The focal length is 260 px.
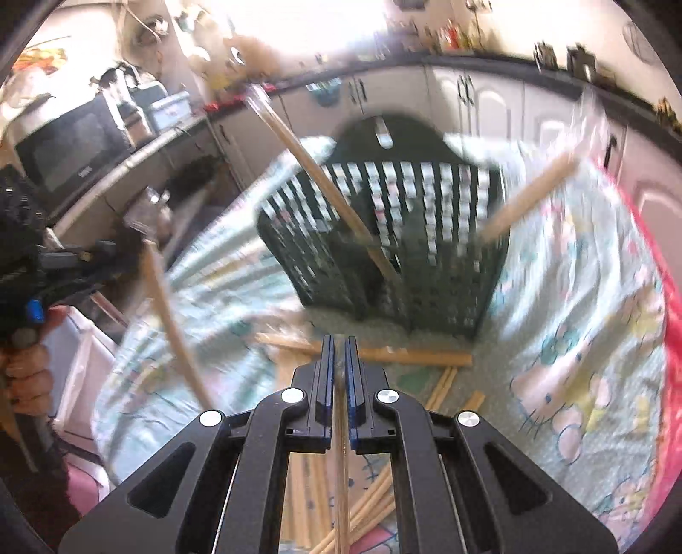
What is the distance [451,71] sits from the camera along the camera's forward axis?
0.83 metres

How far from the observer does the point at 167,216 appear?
2.649ft

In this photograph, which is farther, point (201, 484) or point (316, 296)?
point (316, 296)

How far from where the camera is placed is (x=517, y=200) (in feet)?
0.31

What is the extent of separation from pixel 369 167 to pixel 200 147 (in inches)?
60.04

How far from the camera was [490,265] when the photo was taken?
0.433 feet

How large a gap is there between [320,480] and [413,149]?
0.25 meters

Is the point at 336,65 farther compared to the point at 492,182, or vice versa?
the point at 336,65

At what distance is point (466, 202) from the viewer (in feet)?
0.59

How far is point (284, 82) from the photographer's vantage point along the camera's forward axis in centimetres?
117.0

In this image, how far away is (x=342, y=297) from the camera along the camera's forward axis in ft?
0.76

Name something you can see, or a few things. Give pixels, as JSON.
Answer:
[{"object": "thin clear-wrapped stick", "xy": [340, 477]}]

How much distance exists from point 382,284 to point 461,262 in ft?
0.23

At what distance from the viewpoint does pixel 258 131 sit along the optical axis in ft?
4.16

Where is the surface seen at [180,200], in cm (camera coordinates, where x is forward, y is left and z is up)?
(109.0, 78.7, 39.4)

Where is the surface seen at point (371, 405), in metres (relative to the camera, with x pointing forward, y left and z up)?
(0.076, -0.010, -0.040)

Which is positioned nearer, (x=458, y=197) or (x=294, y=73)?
(x=458, y=197)

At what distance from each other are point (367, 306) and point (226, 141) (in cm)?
150.5
